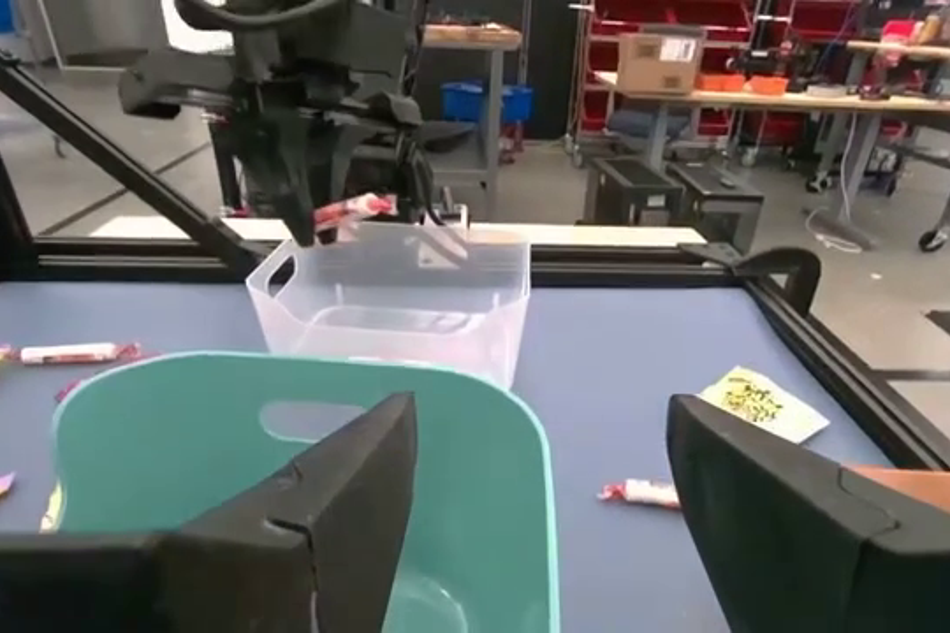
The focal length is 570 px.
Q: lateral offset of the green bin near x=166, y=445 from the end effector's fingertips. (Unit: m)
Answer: The off-center distance of the green bin near x=166, y=445 from the gripper centerline is 0.147 metres to the left.
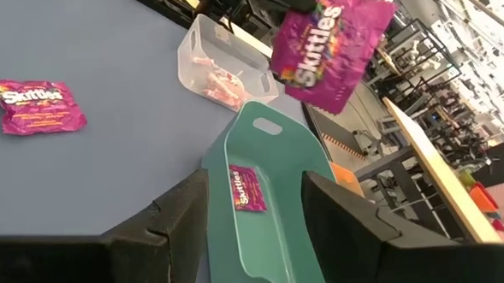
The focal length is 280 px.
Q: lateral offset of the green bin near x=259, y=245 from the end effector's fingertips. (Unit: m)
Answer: The off-center distance of the green bin near x=259, y=245 from the gripper centerline is 0.029 metres to the right.
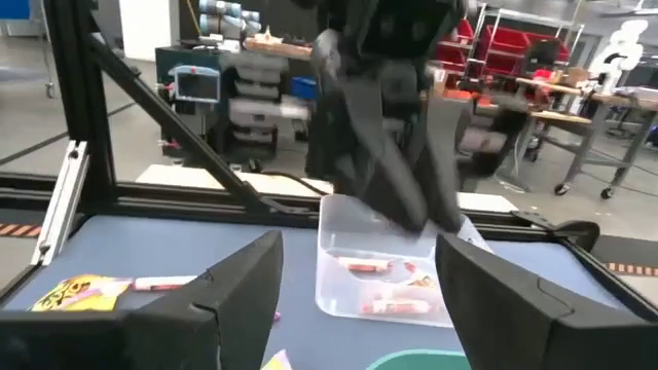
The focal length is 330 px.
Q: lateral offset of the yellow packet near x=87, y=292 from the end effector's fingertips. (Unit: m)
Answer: The off-center distance of the yellow packet near x=87, y=292 from the gripper centerline is 0.239 metres to the left.
